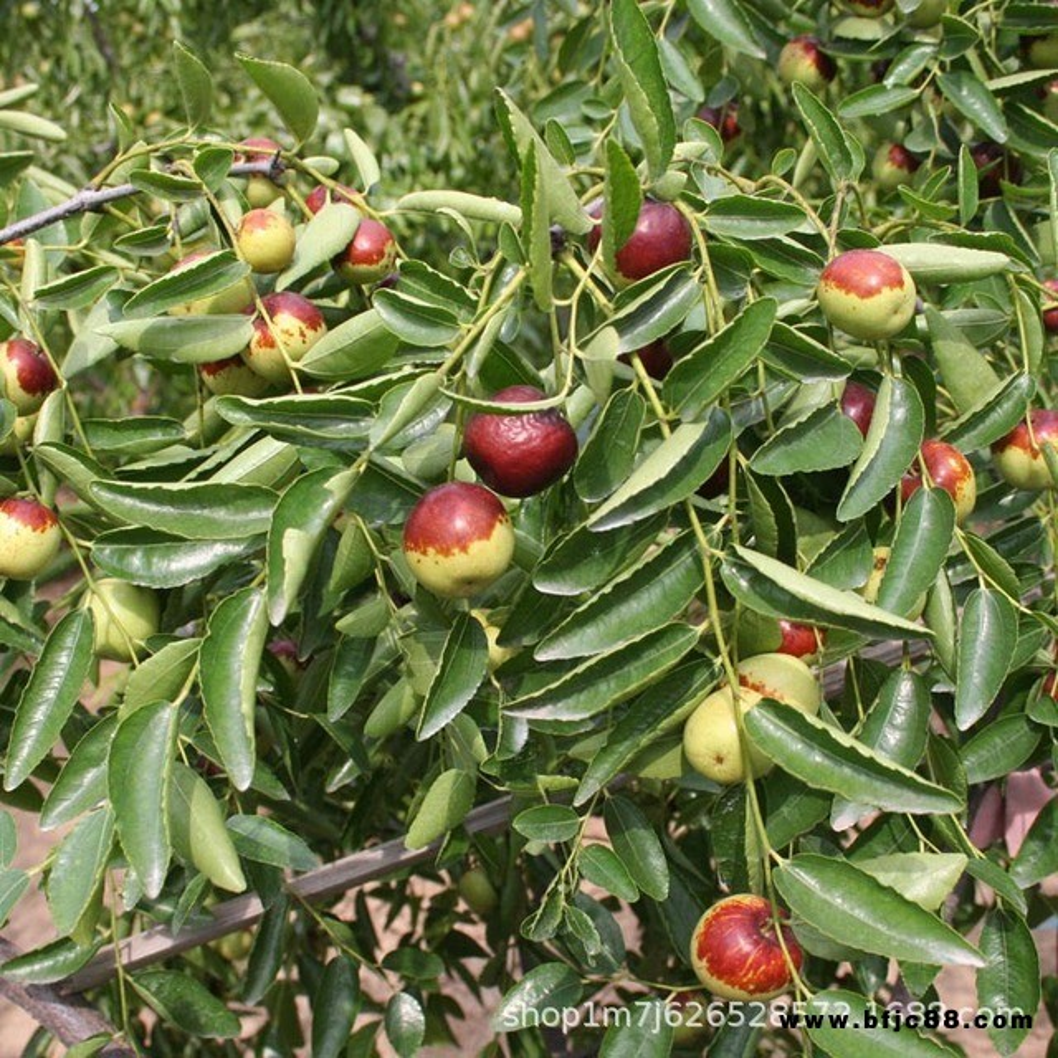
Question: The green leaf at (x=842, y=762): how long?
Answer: 5.5cm

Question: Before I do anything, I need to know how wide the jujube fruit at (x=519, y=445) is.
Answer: 2.8cm

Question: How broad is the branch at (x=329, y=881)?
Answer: 1.0cm

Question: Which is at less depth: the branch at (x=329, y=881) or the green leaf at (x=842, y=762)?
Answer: the green leaf

